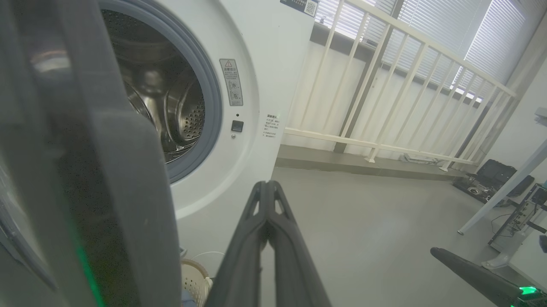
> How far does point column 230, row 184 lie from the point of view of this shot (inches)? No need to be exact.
18
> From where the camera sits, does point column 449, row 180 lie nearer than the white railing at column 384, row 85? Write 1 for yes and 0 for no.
0
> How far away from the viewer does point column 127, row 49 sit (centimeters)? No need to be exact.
56
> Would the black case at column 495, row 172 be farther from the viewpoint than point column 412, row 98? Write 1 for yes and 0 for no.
1
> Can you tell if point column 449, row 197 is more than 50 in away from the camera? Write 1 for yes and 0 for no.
1
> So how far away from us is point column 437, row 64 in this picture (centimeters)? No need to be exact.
149
